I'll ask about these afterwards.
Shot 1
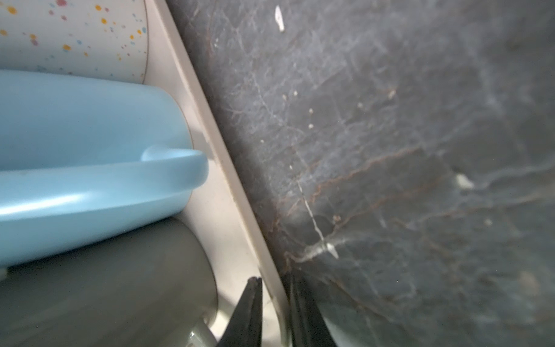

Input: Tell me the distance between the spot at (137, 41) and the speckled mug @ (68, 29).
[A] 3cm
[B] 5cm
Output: A
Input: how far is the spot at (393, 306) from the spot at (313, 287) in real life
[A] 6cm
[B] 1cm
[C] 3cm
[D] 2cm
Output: C
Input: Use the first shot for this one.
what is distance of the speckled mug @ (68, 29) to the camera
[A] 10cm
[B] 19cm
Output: A
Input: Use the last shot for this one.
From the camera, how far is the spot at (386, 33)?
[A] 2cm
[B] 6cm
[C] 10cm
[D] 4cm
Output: B
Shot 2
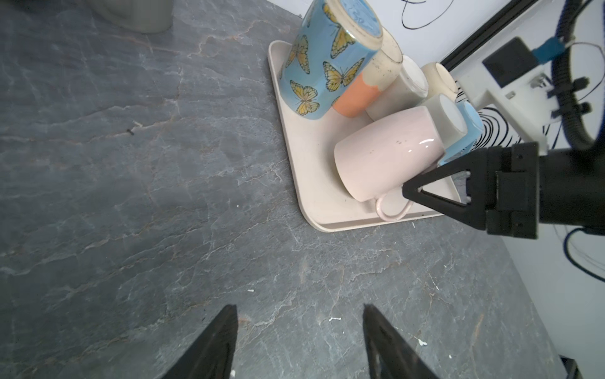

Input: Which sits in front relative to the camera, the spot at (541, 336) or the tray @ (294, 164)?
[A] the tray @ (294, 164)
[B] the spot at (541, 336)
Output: A
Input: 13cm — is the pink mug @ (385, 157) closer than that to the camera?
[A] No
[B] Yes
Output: A
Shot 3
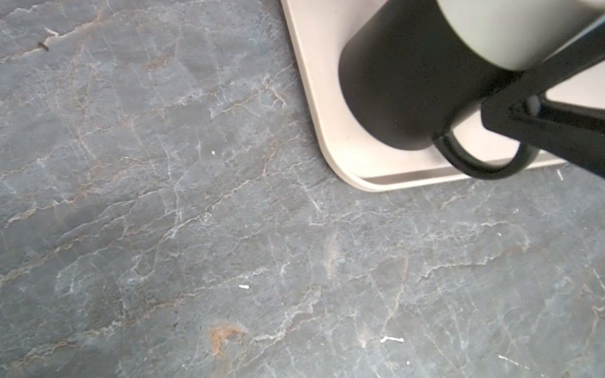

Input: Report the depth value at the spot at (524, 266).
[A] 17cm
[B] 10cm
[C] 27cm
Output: C
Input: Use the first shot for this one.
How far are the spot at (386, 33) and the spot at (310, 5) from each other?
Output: 3cm
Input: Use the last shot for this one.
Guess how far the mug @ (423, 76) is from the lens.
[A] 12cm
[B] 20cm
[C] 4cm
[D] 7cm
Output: B
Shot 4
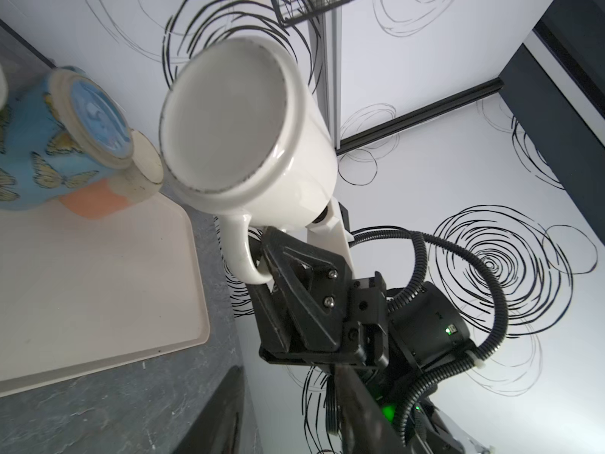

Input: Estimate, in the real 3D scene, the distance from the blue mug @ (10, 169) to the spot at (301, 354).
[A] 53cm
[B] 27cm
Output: B
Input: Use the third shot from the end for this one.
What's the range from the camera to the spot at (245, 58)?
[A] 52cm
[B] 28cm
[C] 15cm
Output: B
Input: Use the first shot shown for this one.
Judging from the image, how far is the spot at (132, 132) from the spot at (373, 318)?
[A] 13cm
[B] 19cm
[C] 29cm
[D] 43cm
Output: A
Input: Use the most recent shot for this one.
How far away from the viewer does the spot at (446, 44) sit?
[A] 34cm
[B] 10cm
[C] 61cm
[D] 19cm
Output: C
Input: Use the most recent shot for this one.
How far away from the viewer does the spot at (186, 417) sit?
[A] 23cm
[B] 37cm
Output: B
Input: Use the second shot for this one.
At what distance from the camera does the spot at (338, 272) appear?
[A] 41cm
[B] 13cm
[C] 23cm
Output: C
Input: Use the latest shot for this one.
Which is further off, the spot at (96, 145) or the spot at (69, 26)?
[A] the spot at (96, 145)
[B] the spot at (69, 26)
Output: B
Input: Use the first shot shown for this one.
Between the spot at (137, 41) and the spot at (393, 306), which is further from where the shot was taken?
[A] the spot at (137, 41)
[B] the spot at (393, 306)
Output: A
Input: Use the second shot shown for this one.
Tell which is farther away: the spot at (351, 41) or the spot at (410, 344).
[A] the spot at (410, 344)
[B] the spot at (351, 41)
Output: A
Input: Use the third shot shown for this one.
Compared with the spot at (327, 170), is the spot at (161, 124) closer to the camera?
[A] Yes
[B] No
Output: A
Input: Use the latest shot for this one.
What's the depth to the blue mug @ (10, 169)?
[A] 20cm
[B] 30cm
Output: A
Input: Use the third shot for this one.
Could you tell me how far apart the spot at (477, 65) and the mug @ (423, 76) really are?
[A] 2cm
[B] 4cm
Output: A
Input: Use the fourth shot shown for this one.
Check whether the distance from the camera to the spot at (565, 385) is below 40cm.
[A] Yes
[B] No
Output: B
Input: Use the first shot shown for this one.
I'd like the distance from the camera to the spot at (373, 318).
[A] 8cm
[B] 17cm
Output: A
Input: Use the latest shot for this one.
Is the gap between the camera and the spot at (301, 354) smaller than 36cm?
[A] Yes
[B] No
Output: A
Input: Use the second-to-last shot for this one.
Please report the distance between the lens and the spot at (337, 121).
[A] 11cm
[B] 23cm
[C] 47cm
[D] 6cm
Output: B
